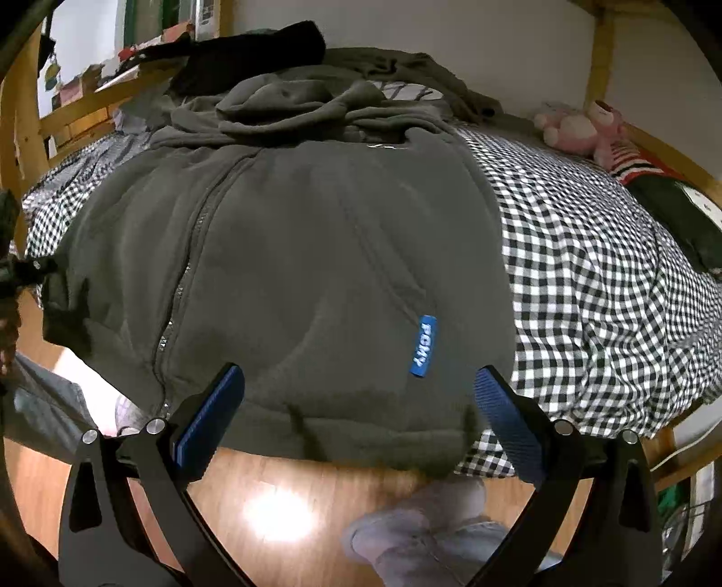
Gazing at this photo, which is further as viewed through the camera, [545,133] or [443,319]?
[545,133]

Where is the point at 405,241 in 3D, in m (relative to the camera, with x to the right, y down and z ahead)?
(0.029, -0.034, 0.188)

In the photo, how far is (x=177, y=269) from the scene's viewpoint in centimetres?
18.5

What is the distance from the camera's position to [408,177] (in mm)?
219

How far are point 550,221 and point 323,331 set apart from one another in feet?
0.76

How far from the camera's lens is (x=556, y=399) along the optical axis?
163 mm

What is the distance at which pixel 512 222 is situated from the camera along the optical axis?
21.6 cm

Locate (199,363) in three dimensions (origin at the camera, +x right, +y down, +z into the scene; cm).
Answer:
(-11.4, 5.1, 16.3)

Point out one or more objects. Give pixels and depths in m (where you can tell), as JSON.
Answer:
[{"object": "checked sheet", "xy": [595, 289], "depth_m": 0.184}, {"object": "small blue label", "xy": [423, 345], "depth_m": 0.166}, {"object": "pink plush toy", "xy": [581, 127]}, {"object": "grey slipper", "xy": [432, 524]}, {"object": "dark grey zip hoodie", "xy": [293, 253], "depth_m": 0.191}, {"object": "black garment", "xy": [252, 49]}]

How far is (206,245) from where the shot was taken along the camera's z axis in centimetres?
19.2

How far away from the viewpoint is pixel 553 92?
35.52 inches

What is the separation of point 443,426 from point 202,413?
149 millimetres

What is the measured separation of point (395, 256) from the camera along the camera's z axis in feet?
0.61

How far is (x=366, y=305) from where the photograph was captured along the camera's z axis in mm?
177

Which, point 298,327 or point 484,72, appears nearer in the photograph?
point 298,327

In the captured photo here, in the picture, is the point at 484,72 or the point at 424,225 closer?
the point at 424,225

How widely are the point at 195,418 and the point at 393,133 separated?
0.34 meters

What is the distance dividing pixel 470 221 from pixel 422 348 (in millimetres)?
99
